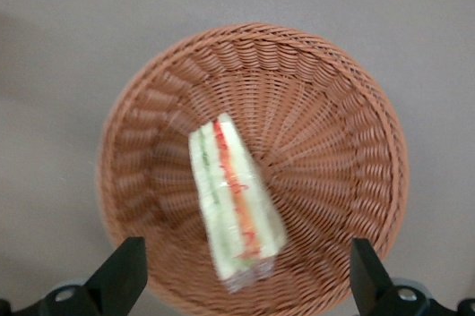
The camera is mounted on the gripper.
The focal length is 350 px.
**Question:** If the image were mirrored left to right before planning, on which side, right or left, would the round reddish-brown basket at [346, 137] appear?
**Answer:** left

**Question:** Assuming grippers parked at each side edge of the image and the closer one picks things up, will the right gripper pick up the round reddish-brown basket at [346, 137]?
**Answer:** yes

